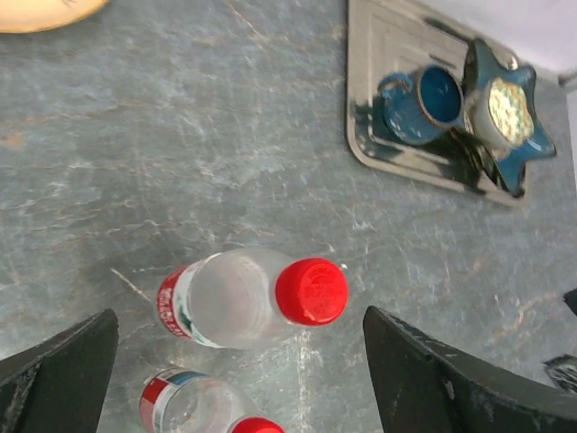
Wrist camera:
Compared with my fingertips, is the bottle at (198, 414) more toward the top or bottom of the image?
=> Bottom.
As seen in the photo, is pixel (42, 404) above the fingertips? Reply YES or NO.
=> NO.
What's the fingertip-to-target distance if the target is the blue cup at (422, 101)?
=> 44.5 cm.
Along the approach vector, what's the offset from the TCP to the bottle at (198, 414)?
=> 2.0 cm.
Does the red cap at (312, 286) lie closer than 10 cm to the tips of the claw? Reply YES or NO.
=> YES.
